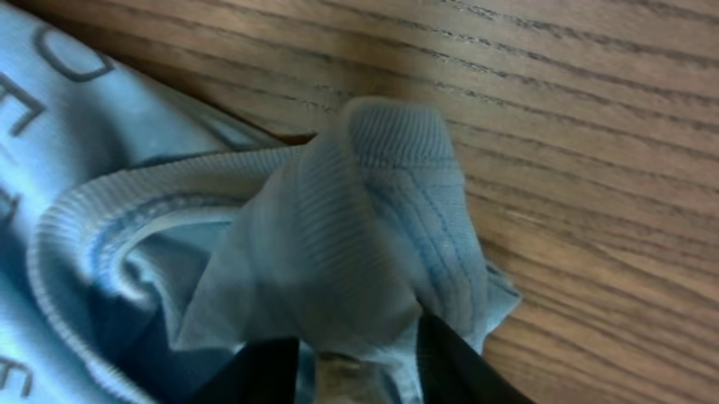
The lateral offset of the cloth at (200, 239) from the gripper fingertips is 5 centimetres left.
Seen from the camera, the cloth at (200, 239) lies at a depth of 11 centimetres.
